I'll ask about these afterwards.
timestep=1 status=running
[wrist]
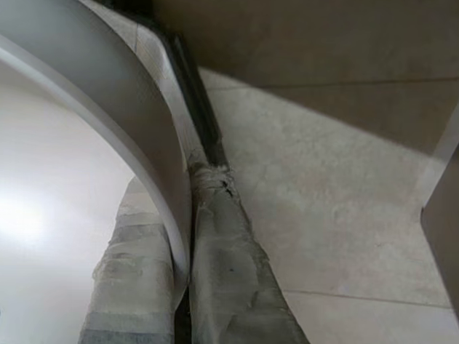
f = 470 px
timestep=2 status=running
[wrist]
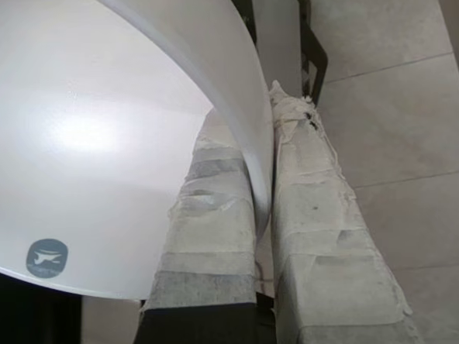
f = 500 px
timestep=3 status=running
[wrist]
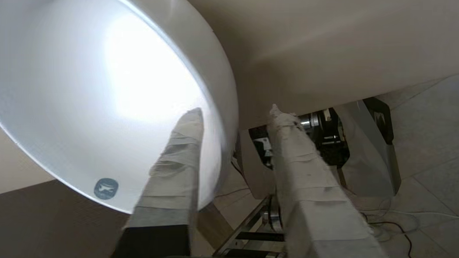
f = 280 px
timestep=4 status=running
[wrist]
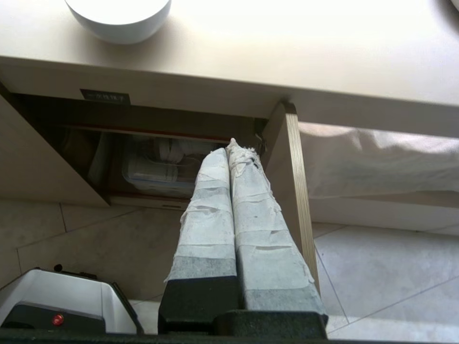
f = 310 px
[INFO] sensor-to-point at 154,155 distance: 102.3 centimeters
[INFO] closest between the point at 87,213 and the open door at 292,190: The open door at 292,190
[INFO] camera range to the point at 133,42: 33.5 centimeters
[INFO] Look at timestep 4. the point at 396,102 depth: 40.1 centimeters
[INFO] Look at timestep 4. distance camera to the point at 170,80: 36.9 centimeters
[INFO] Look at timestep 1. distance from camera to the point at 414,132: 71.0 centimeters
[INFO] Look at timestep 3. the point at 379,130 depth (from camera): 95.9 centimeters
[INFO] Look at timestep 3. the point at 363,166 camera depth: 103.0 centimeters
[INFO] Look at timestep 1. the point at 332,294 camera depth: 80.9 centimeters
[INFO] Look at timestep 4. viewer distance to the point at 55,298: 86.9 centimeters
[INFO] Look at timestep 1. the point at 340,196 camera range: 75.7 centimeters
